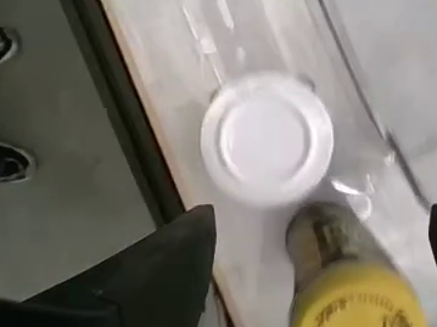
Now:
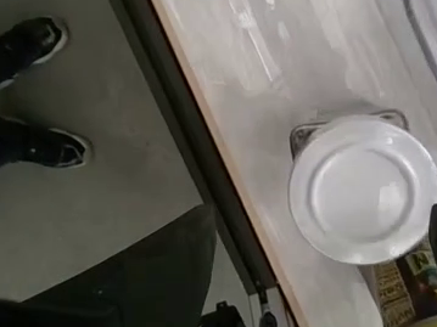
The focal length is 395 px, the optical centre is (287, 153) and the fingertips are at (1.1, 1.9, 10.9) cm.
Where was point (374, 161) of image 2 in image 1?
[276, 110]
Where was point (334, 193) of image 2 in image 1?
[241, 140]
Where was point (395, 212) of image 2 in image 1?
[295, 155]
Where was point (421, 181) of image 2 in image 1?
[318, 129]
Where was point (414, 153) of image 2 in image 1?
[312, 105]
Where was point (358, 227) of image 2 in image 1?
[263, 168]
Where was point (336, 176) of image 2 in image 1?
[243, 123]
